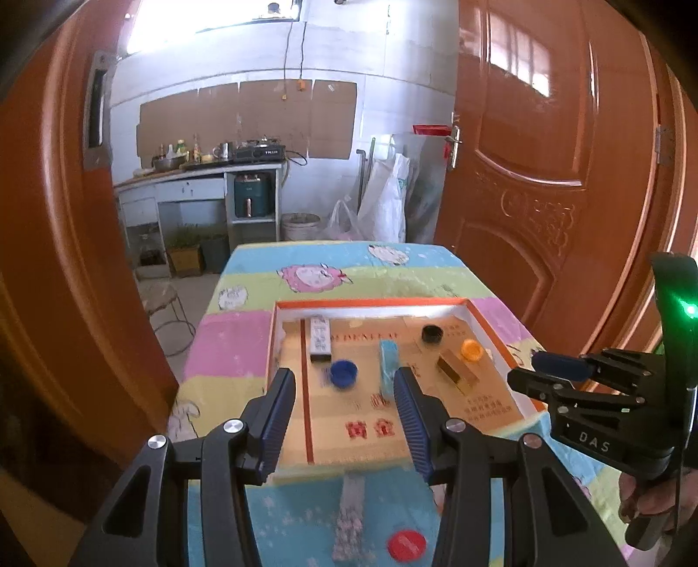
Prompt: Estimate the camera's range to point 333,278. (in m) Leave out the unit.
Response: 0.492

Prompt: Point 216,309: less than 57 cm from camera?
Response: yep

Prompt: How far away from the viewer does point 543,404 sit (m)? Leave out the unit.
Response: 0.230

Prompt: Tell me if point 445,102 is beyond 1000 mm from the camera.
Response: yep

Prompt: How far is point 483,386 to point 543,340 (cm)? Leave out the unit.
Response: 49.3

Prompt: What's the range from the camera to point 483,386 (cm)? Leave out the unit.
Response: 29.3

